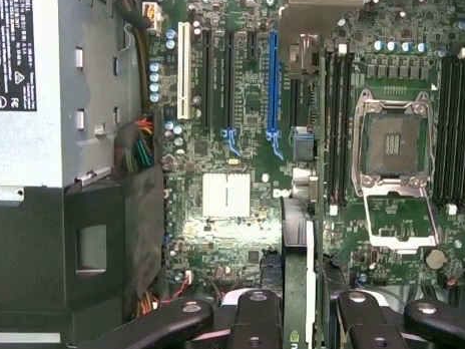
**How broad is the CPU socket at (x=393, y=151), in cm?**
That'd be about 8.0 centimeters.

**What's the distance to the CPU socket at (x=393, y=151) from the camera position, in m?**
0.381 meters from the camera.

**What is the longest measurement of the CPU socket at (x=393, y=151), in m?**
0.137 meters or so.

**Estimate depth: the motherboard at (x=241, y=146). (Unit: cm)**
37.5 centimeters.

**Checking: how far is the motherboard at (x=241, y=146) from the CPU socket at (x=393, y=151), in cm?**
Looks like 14.6 centimeters.

